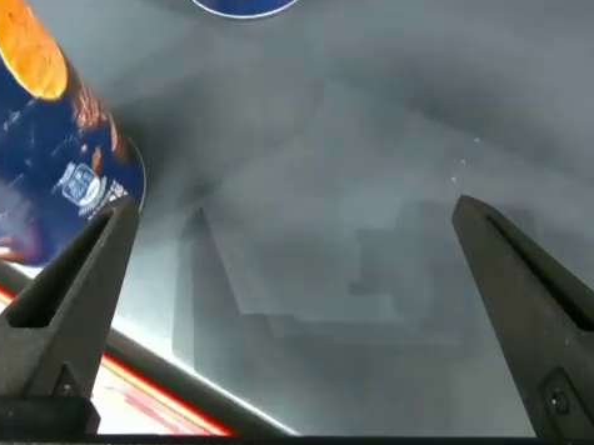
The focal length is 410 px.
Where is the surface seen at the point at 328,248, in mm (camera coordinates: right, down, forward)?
(11, 10, 153)

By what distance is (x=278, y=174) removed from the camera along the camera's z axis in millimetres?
163

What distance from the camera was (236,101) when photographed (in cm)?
17.4

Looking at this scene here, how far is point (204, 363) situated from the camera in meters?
0.137

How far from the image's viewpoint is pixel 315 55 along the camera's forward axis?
0.183 m

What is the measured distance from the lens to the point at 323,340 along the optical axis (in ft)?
0.464

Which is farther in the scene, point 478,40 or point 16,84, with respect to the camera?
point 478,40

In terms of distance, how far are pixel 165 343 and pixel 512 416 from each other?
0.384 feet

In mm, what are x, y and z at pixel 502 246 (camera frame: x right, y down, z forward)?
(49, 6, 103)

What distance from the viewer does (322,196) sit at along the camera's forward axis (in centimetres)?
16.1

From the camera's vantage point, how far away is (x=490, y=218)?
0.111 meters

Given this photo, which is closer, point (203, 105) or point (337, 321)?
point (337, 321)

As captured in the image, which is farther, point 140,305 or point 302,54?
point 302,54

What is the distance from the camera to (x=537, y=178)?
0.170m

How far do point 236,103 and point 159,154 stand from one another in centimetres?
4.0

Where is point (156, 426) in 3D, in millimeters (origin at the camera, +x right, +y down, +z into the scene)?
(-49, 71, 137)

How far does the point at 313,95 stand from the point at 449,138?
5.9 cm

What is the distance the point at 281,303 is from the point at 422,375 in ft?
0.172

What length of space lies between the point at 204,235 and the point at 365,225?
6.1cm

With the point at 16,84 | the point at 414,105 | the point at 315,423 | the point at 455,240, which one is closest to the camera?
the point at 16,84

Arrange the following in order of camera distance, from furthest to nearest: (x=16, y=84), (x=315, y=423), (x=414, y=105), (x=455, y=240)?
1. (x=414, y=105)
2. (x=455, y=240)
3. (x=315, y=423)
4. (x=16, y=84)

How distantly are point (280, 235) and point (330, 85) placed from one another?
2.82 inches

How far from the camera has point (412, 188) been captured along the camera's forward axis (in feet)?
0.540
